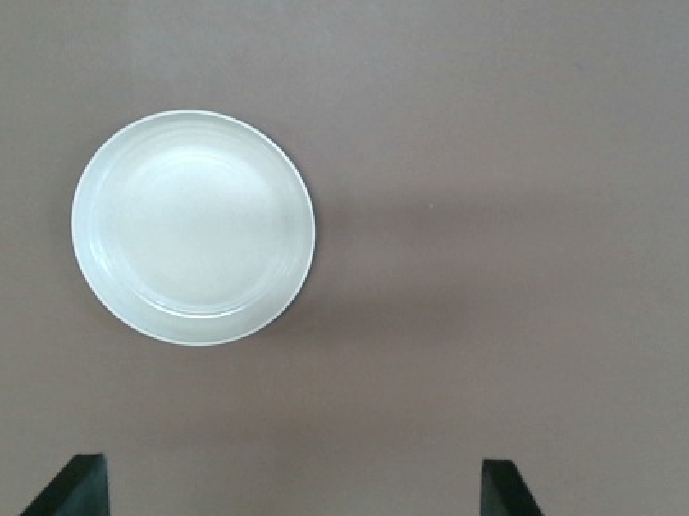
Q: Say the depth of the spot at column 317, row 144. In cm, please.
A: 53.2 cm
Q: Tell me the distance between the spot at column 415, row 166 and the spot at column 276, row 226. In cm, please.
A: 13.0 cm
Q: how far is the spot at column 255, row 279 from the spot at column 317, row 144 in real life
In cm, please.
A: 12.8 cm
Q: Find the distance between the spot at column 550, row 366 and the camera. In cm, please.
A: 59.2 cm
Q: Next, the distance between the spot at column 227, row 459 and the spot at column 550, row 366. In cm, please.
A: 31.4 cm
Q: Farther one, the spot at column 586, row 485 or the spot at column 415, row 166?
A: The spot at column 586, row 485
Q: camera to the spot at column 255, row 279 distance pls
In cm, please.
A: 55.3 cm
